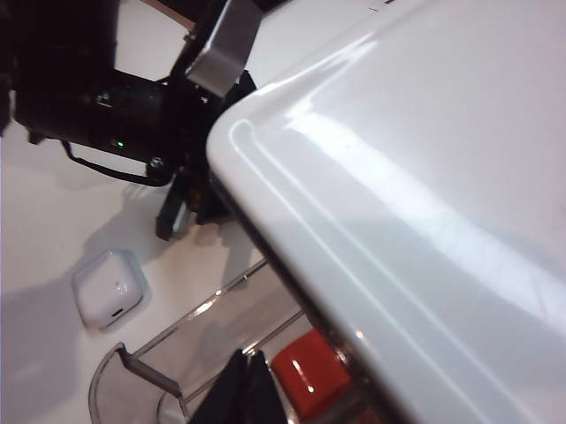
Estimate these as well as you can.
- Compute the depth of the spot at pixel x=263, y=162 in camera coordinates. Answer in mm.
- 102 millimetres
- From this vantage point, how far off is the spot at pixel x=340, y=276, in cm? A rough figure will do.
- 8 centimetres
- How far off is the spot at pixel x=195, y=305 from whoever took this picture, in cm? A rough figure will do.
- 28 centimetres
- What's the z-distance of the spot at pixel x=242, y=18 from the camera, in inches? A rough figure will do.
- 9 inches
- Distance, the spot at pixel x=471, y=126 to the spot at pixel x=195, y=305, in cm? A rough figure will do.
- 23 centimetres
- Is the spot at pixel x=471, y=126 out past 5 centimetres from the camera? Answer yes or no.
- yes
